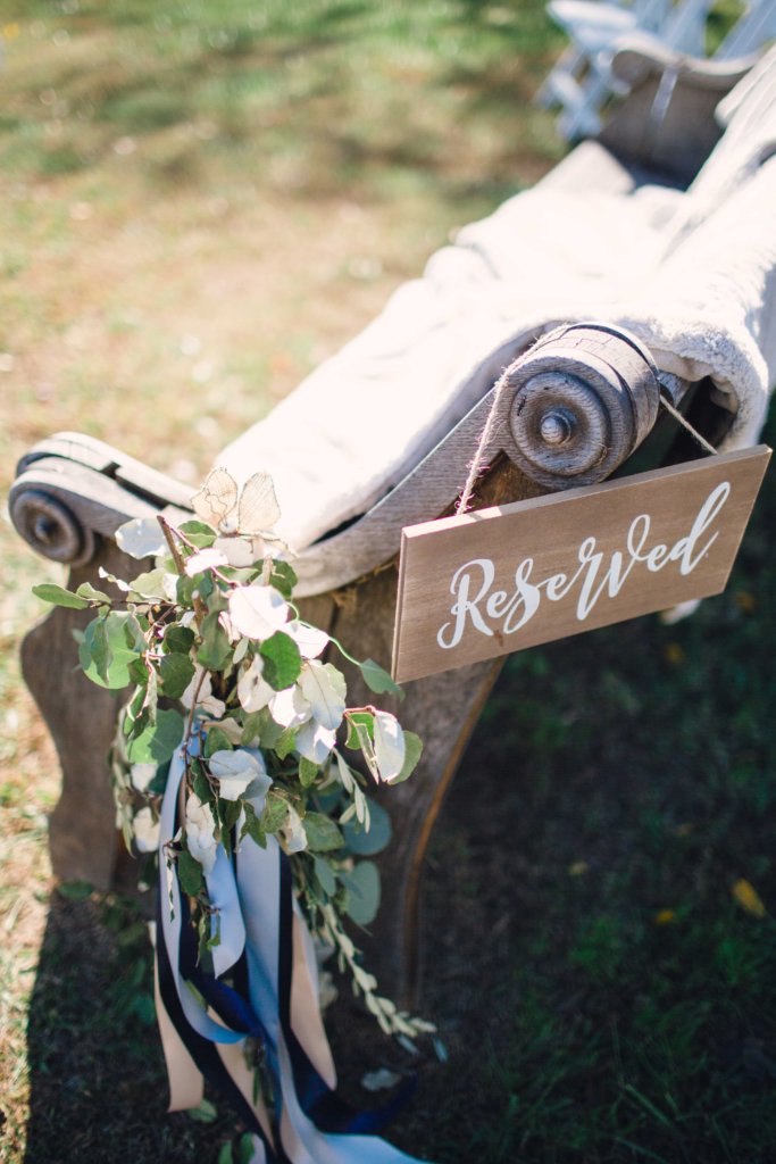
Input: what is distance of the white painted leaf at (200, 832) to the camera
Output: 98.8 cm
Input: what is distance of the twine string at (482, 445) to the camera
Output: 94.3 cm
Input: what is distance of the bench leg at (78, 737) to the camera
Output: 125.6 cm
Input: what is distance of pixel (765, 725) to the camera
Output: 170.6 cm
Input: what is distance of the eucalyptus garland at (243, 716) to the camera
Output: 98.1 cm
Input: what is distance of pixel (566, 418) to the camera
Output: 88.1 cm
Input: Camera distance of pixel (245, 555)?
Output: 94.2 cm
